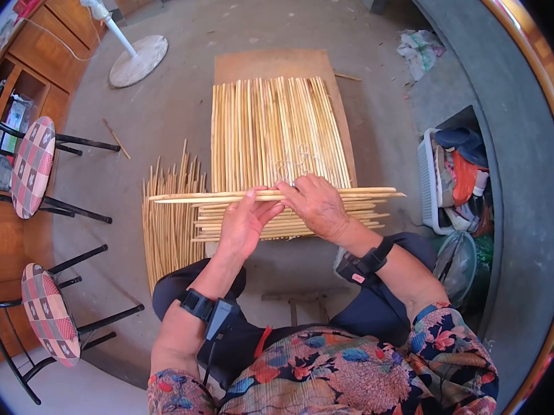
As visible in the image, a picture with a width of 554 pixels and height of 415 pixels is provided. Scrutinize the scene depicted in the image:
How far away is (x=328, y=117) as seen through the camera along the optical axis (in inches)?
23.37

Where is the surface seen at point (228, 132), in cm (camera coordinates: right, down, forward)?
(-13.8, -21.5, 57.6)

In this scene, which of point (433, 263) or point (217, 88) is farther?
point (217, 88)

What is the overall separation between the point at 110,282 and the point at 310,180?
1046 mm

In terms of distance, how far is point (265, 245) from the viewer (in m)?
0.77

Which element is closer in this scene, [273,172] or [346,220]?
[346,220]

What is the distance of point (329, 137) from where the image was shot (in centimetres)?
59.0

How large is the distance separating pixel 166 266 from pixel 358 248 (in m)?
0.71

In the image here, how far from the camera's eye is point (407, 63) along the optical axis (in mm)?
829

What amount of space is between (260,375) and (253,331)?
0.562 ft

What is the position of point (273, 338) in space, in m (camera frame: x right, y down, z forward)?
(-0.004, 0.268, 0.379)

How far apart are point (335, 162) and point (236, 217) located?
0.37 m

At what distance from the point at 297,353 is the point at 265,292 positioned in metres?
0.47

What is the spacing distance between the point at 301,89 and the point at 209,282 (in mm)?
590

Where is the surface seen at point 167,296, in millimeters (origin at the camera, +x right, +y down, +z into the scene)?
(-185, 154, 307)

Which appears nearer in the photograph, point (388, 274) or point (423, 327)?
point (423, 327)

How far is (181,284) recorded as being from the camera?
1.042 ft

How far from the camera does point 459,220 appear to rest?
0.60 metres

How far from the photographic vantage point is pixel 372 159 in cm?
77.7

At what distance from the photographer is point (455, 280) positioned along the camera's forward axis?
21.67 inches

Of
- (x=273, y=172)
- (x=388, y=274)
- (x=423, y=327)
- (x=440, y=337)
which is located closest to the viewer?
(x=440, y=337)

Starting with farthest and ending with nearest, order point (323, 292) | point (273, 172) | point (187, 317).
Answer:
1. point (323, 292)
2. point (273, 172)
3. point (187, 317)

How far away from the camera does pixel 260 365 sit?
248 mm
